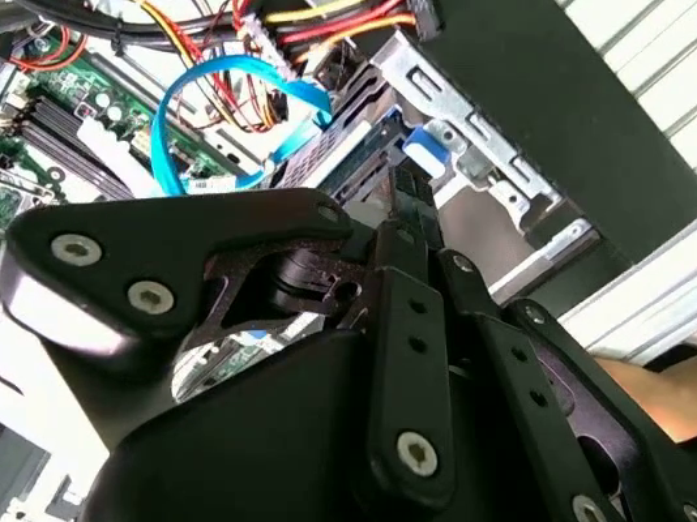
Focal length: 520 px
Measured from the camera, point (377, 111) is 19.5 cm away.
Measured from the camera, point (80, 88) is 31.1 cm away.
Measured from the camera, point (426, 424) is 7.1 cm away.
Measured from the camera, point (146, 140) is 31.5 cm away.
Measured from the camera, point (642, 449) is 9.2 cm away.
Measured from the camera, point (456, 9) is 14.0 cm away.
